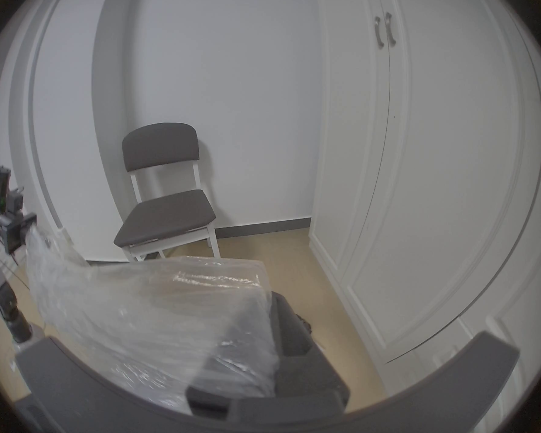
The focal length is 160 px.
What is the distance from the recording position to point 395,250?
0.377 metres

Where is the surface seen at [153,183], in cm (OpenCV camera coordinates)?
(-73.1, -20.6, 81.5)

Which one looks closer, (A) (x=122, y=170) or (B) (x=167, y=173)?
(A) (x=122, y=170)

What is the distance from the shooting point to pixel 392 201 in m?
0.378

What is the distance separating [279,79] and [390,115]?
26.64 inches

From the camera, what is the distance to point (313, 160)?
3.236 feet

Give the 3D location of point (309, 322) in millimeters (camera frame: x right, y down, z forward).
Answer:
(177, 472, 609)

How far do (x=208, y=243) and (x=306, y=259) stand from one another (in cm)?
65.7

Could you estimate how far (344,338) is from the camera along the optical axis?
53.1cm

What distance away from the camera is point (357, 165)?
1.644 feet

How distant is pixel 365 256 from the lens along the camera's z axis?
1.658ft

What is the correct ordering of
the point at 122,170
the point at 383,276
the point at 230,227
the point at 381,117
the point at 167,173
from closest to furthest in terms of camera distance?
the point at 381,117 < the point at 383,276 < the point at 122,170 < the point at 167,173 < the point at 230,227

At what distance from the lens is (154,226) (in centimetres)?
47.5

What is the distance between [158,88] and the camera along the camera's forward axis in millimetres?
569

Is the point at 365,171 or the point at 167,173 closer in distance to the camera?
the point at 365,171

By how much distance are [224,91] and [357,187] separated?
81.1cm

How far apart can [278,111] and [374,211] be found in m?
0.733

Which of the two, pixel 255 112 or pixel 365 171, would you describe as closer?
pixel 365 171

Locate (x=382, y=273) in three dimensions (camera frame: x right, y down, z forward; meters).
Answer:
(0.362, 0.182, 0.425)

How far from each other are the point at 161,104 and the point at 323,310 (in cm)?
135.2

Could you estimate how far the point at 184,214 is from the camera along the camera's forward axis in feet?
1.817

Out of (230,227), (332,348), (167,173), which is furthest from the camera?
(230,227)

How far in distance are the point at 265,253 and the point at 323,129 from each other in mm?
790
